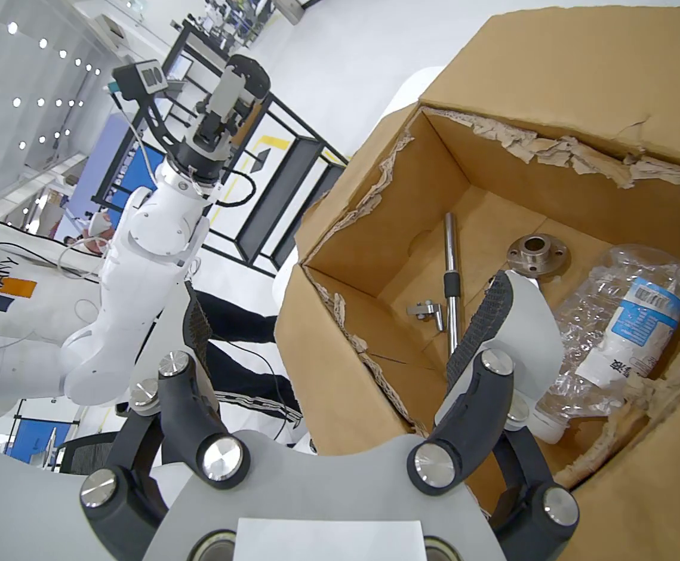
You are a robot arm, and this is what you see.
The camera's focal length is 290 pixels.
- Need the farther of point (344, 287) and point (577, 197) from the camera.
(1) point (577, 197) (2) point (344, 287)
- 2
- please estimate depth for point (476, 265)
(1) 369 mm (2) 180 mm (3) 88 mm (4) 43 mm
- 1
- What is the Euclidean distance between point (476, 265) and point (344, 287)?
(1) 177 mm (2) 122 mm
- 1
